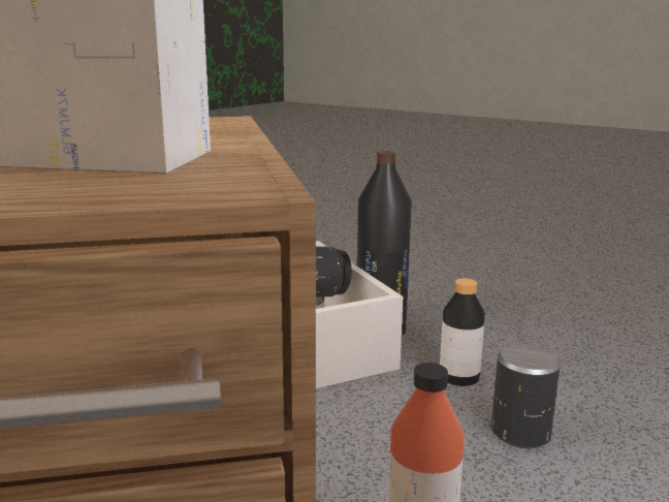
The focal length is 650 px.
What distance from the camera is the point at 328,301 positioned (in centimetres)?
119.0

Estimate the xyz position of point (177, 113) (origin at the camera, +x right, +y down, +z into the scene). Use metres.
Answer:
(-0.079, -0.069, 0.321)

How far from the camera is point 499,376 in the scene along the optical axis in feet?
2.692

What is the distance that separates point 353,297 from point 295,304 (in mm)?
825

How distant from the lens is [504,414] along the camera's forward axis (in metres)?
0.821

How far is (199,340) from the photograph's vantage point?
0.257 metres

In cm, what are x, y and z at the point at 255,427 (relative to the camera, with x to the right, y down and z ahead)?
(-3.3, 7.4, 27.4)

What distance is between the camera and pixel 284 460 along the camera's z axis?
0.333 meters

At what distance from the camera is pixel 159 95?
30.2cm

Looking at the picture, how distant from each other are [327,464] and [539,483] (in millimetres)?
245

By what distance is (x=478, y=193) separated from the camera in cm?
210.9

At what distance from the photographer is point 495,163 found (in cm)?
259.0

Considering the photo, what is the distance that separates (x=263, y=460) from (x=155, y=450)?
0.165ft

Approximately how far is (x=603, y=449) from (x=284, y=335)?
26.25 inches

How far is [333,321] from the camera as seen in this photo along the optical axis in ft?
3.054

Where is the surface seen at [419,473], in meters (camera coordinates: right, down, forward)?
(0.075, 0.197, 0.581)
